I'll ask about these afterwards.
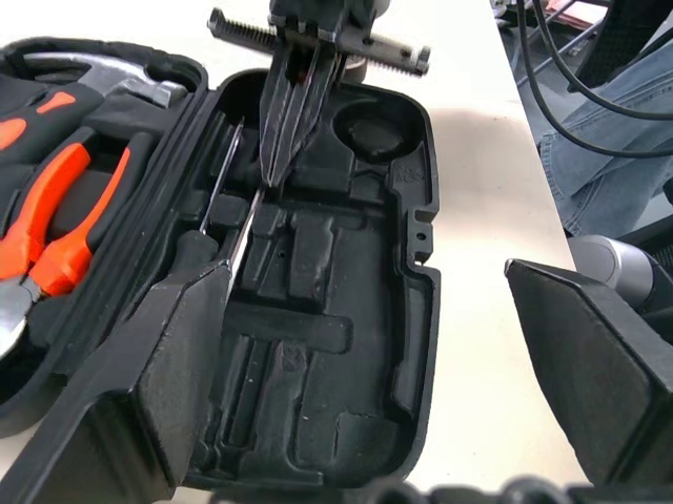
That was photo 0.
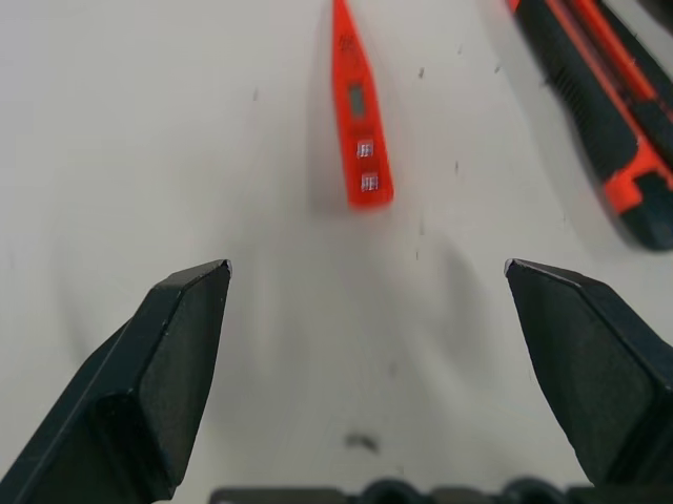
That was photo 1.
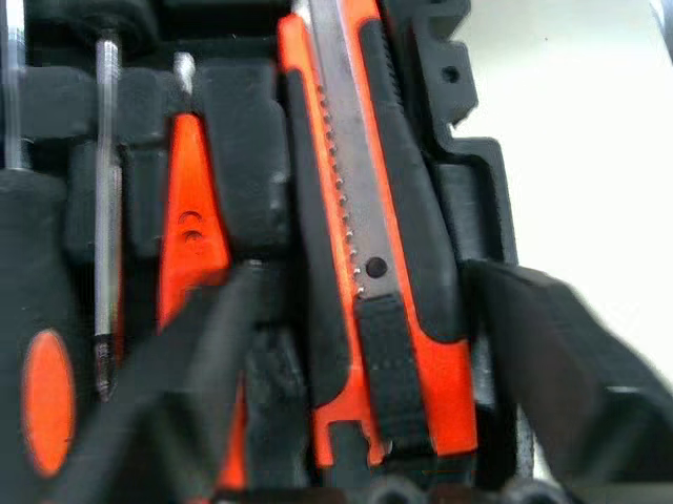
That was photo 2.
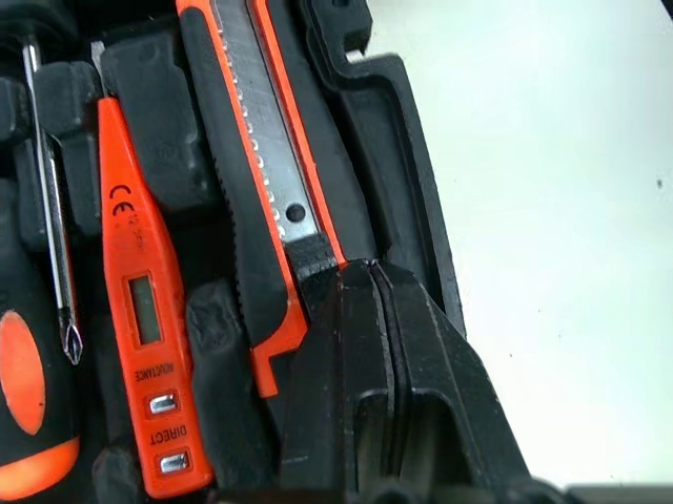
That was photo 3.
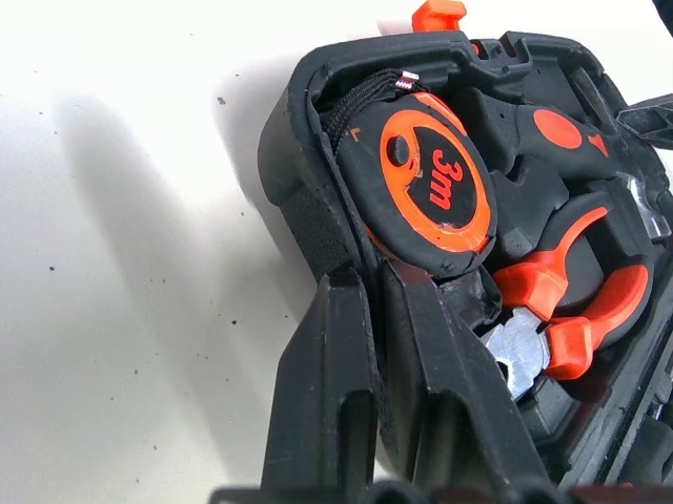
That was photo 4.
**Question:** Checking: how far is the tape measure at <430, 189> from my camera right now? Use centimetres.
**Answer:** Roughly 11.3 cm.

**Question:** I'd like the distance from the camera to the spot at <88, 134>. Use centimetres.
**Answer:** Roughly 10.3 cm.

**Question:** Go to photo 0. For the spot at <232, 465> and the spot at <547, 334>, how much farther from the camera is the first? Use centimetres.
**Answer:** Roughly 6.4 cm.

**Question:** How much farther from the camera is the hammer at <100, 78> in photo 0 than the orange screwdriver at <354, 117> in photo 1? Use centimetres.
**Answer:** 10.6 cm.

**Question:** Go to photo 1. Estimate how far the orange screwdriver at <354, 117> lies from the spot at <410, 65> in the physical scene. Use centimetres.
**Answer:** Roughly 3.8 cm.

